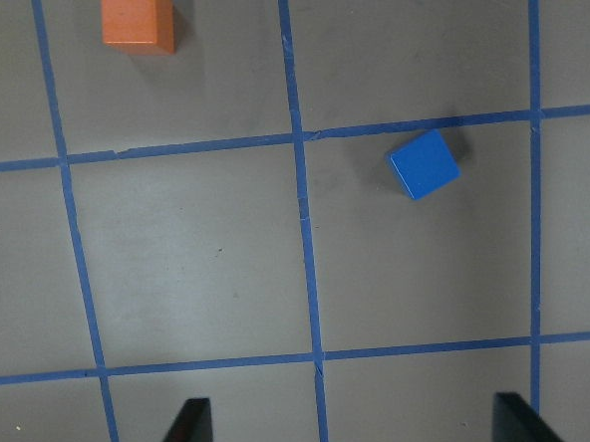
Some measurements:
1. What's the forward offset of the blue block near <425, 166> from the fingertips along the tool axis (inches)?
10.9
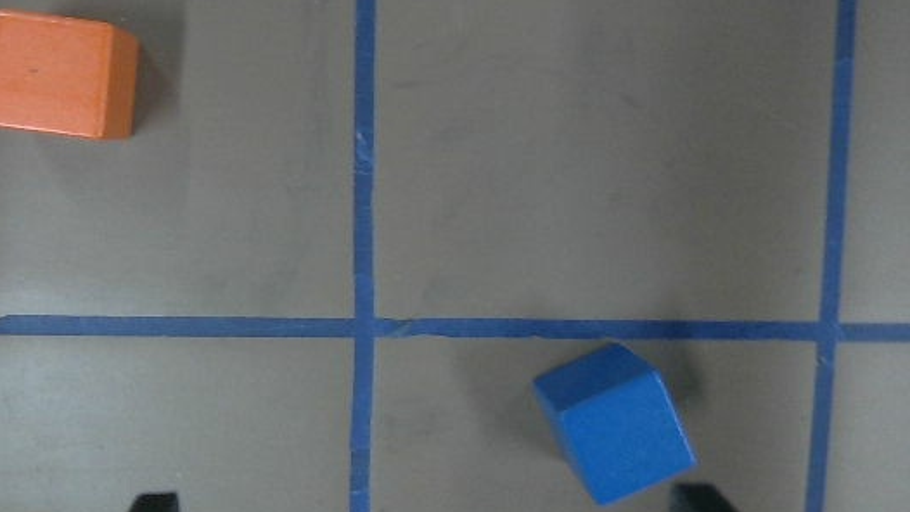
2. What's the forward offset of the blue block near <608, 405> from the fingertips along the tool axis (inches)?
7.6
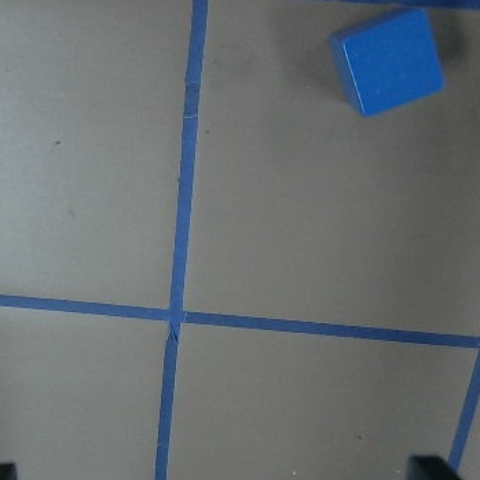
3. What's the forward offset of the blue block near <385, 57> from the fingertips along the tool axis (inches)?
9.1
